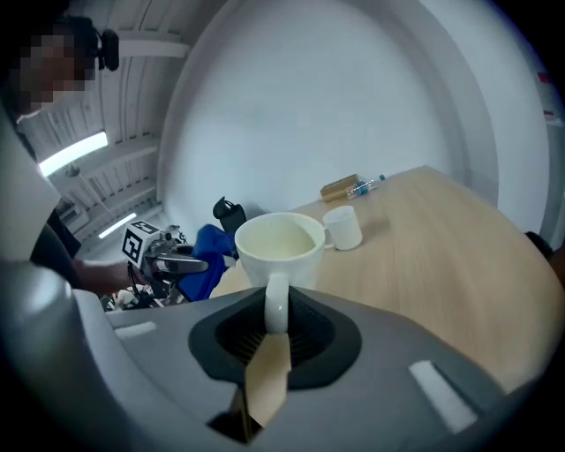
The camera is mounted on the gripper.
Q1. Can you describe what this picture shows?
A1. A fisheye view from a gripper shows a pale mug held by its handle above a light wooden table, with another mug, a small brown box-like item and a clear bottle behind it, and a person and a second gripper off to the left.

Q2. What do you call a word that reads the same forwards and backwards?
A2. A palindrome

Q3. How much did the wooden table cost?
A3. The photo can't tell us what the table cost.

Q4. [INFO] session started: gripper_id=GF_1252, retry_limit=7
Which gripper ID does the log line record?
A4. The gripper ID is GF_1252.

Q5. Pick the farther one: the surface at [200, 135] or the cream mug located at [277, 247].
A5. Between the surface at [200, 135] and the cream mug located at [277, 247], the greater distance from the camera belongs to the surface at [200, 135].

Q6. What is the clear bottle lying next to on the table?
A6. It is lying next to a small brown box-like object.

